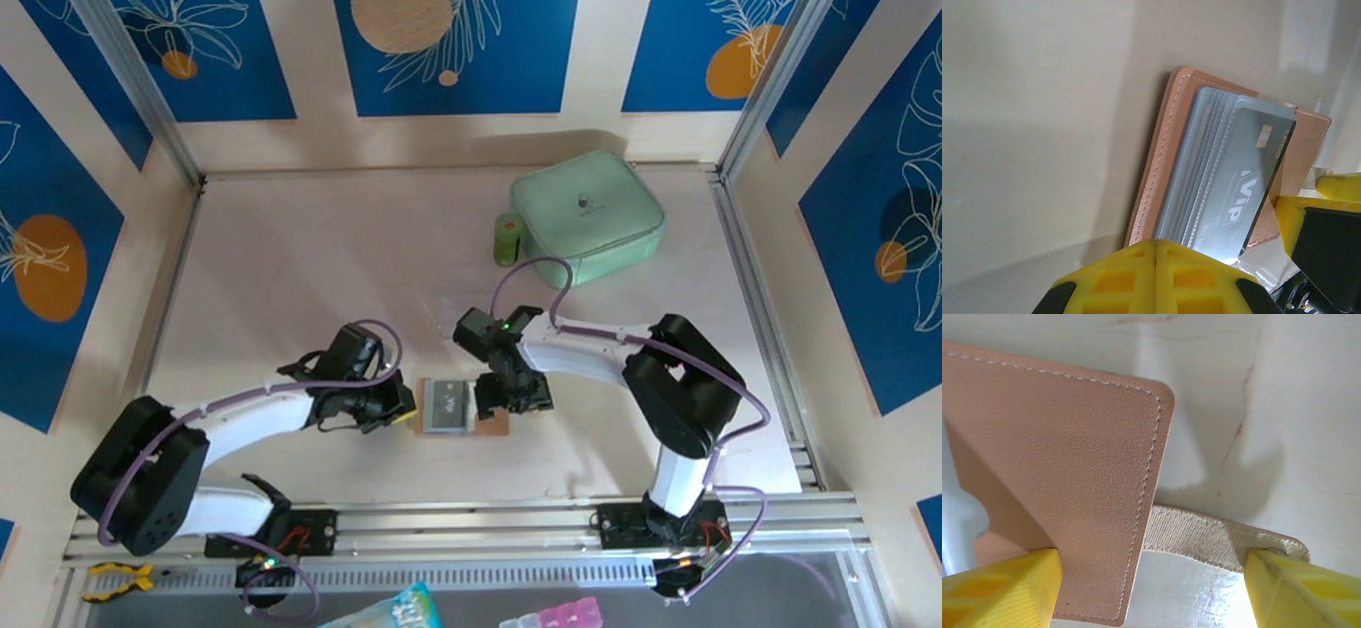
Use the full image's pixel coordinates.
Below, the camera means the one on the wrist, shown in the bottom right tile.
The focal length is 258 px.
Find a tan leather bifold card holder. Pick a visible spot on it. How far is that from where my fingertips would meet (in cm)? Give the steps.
Where the fingertips would meet: at (1154, 563), depth ≈ 9.4 cm
Tan leather bifold card holder: at (1060, 444), depth ≈ 7.1 cm
Ahead = object depth - fingertip depth = 7.1 - 9.4 = -2.3 cm
Right of the fingertips ≈ -2.6 cm
Down from the fingertips ≈ -4.1 cm
Straight-line distance = √(ahead² + right² + down²) = √((-2.3)² + (-2.6)² + (-4.1)²) = 5.4 cm
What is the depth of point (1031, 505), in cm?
8.0
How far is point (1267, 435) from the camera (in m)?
0.077
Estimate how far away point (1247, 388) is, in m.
0.070
